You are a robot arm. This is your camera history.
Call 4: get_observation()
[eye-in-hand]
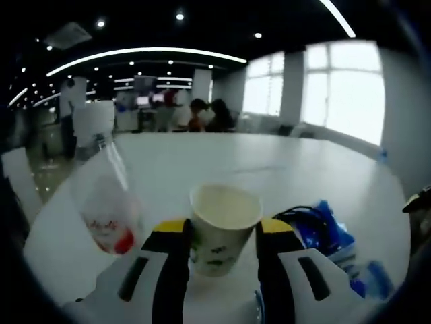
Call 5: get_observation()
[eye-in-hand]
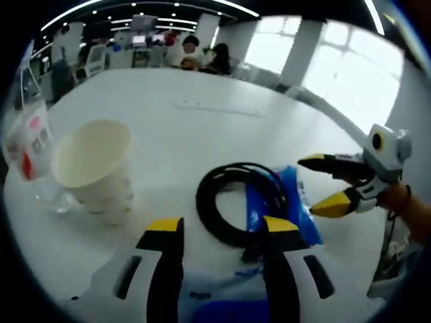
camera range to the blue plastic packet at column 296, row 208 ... 15.4 cm
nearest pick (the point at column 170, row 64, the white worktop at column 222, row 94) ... the white worktop at column 222, row 94
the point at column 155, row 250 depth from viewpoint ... 6.6 cm
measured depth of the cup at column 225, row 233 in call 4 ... 8.3 cm
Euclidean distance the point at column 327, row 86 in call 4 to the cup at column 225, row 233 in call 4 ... 302.4 cm
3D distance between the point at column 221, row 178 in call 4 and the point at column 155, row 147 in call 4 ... 35.7 cm
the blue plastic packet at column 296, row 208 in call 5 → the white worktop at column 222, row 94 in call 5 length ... 45.9 cm
